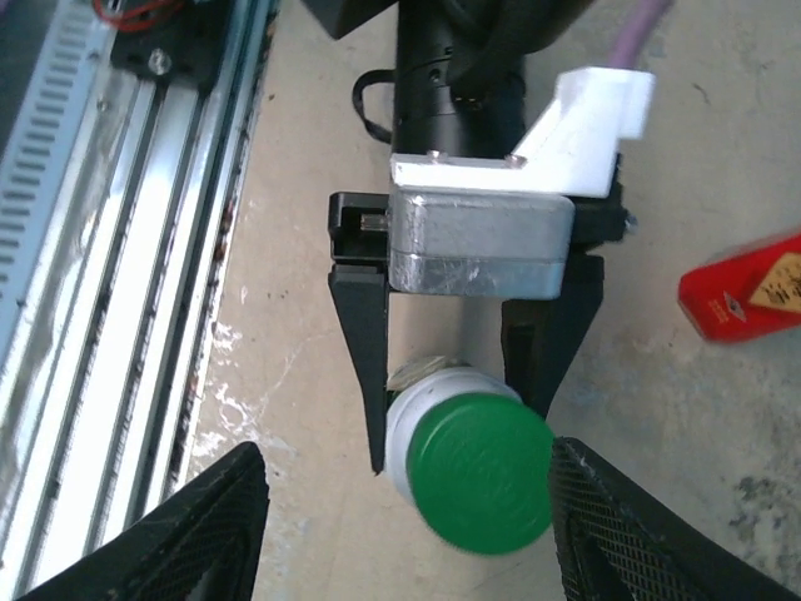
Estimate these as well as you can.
### To get my fingers lined up with the yellow label at (780, 288), which way and how far do I move sideways?
23 centimeters right.

### What's the distance from my viewpoint to the dark green round plastic cap at (479, 450)?
12 centimeters.

### What side-to-side motion aligns the claw with the dark green round plastic cap at (479, 450)?
2 centimeters right.

### what's the forward distance to the yellow label at (780, 288) from the fingertips along the tool axis
20 centimeters.

